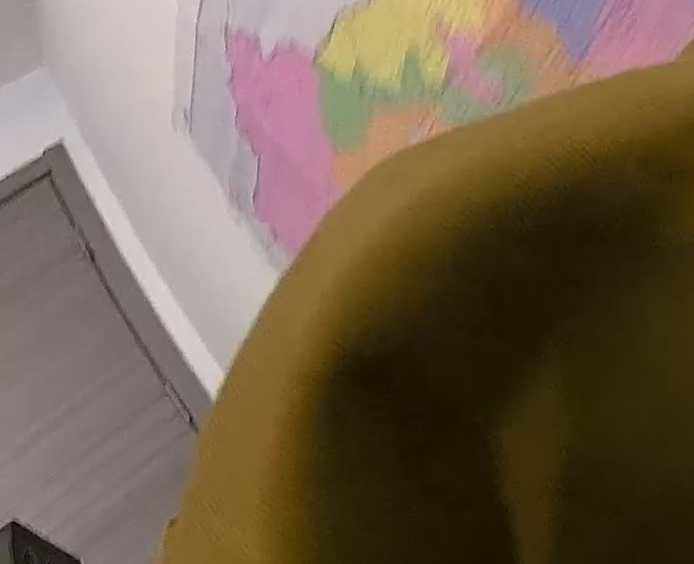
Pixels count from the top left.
Figure out the depth difference between pixel x=35, y=465 and the closer pixel x=188, y=108
Give it in inches.

Roughly 20.9 inches.

Figure out the depth difference between pixel x=9, y=93 and the closer pixel x=245, y=74
Give it in inches.

Roughly 39.8 inches.

Is pixel x=324, y=90 more than 30 inches from where the picture was taken? Yes or no?

No.

Would you say pixel x=280, y=151 lies more than 16 inches from where the camera is? Yes or no?

Yes.

How long would a straight line from pixel x=245, y=74 to pixel x=35, y=465 be, in inches?

Roughly 43.5 inches.

What's the distance to pixel x=265, y=73 from the camera position, in inches?

Roughly 17.7 inches.

Determine the distance from pixel x=280, y=151 to pixel x=188, y=108. Give it in inches.

Roughly 8.0 inches.

